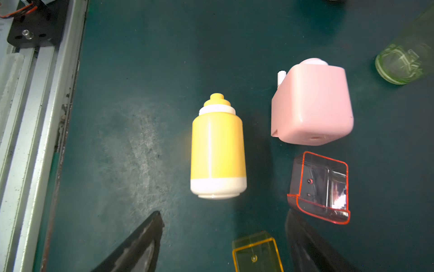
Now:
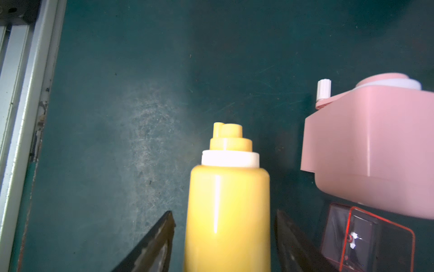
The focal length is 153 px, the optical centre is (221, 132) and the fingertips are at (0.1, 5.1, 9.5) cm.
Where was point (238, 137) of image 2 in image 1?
[221, 99]
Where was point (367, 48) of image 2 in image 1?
[312, 50]
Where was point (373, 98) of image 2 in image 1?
[299, 70]
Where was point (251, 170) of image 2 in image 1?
[229, 114]
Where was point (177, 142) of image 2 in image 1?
[178, 125]
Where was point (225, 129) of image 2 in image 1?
[213, 97]
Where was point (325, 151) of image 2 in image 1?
[280, 113]
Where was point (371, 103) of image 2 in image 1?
[298, 73]
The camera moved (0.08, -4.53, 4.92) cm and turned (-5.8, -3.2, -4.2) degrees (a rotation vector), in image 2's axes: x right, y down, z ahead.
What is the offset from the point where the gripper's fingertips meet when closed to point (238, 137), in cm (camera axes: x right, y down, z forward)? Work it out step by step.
In image 1: (221, 99)
Lens distortion: small
Without the rotation = (221, 99) rotated by (5.8, 3.2, 4.2) degrees = (233, 83)
Shift in y = 83 − 137 = -54 px
Pixels from centre = 83 − 132 = -49 px
Depth = (focal length × move down − pixels from centre × move ahead) ÷ shift = (153 × (-4.53) − (-49) × 4.92) ÷ (-54) = (-693.09 − (-241.08)) ÷ (-54) = -452.01 ÷ (-54) = 8.4 cm
Right of the camera = (x − centre x) × depth ÷ focal length = (238 − 221) × 8.4 ÷ 153 = 0.9 cm
Down from the camera = (y − centre y) × depth ÷ focal length = (137 − 132) × 8.4 ÷ 153 = 0.3 cm
From the fingertips = (right, down, depth) − fingertips = (0.9, 0.3, 8.4) − (0.1, 5.1, 9.5) = (0.8, -4.8, -1.1) cm
Would the fingertips close on that exact spot? no
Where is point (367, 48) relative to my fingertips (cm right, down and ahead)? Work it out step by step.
In image 1: (312, 50)
Lens distortion: small
Without the rotation = (312, 50) rotated by (5.8, 3.2, 4.2) degrees = (337, 33)
Shift in x = 337 − 367 = -30 px
Pixels from centre = 337 − 221 = 116 px
Depth = (focal length × move right − pixels from centre × move ahead) ÷ shift = (153 × 0.08 − 116 × 4.92) ÷ (-30) = (12.24 − 570.72) ÷ (-30) = -558.48 ÷ (-30) = 18.6 cm
Right of the camera ≈ 17.8 cm
Down from the camera ≈ -9.6 cm
From the fingertips = (right, down, depth) − fingertips = (17.8, -9.6, 18.6) − (0.1, 5.1, 9.5) = (17.7, -14.7, 9.1) cm
Would the fingertips close on that exact spot? no
